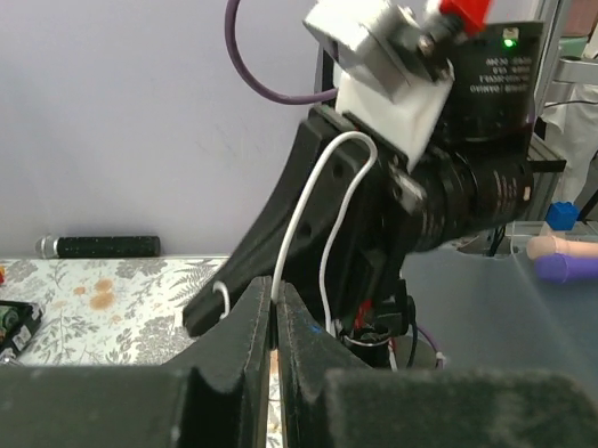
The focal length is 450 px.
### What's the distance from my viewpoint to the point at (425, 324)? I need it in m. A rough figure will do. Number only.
0.67

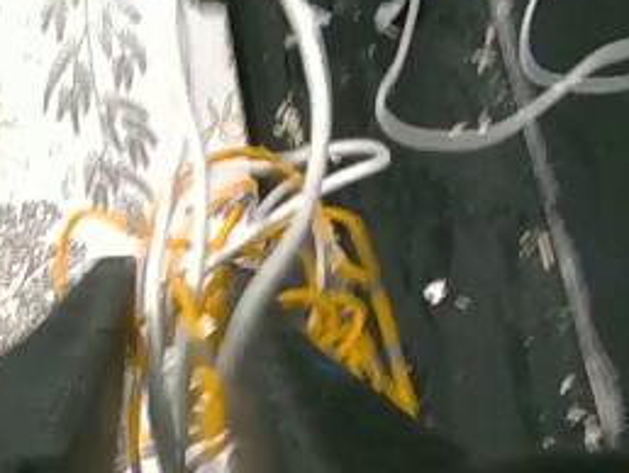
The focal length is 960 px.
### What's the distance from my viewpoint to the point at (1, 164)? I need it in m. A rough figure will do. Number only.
0.30

